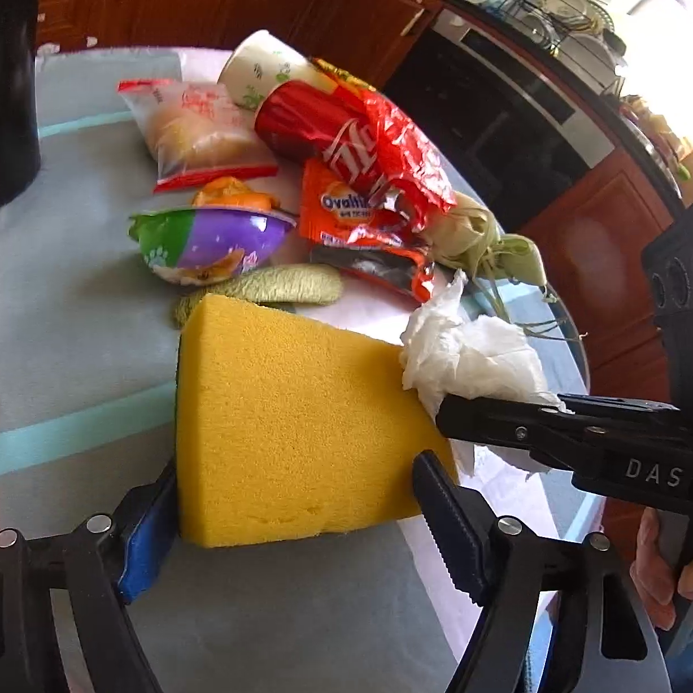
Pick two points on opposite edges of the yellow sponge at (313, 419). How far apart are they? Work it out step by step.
True size ≈ 6.8 cm
Opposite edges: (308, 318), (320, 535)
Apparent size = √((320 − 308)² + (535 − 318)²) = 217 px
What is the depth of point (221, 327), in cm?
9.8
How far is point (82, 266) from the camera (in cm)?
13.9
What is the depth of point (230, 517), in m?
0.081
